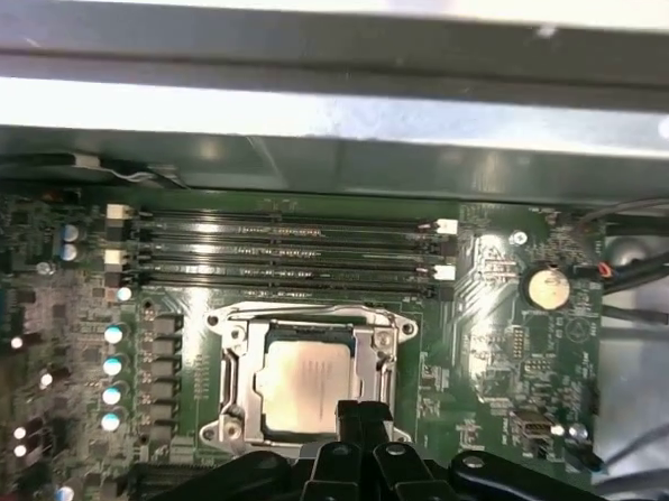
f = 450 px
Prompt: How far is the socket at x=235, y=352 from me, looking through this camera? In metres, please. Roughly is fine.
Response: The depth of the socket at x=235, y=352 is 0.22 metres.

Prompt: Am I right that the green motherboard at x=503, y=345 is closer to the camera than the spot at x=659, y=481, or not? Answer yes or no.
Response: no

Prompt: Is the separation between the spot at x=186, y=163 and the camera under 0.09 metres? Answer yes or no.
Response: no

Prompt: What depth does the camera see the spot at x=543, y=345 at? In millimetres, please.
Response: Measured from the camera, the spot at x=543, y=345 is 221 millimetres away.

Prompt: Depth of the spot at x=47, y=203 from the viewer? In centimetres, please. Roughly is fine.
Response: The spot at x=47, y=203 appears at a camera distance of 22 centimetres.

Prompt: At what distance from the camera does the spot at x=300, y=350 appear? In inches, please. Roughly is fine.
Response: Along the camera's viewing axis, the spot at x=300, y=350 is 8 inches out.

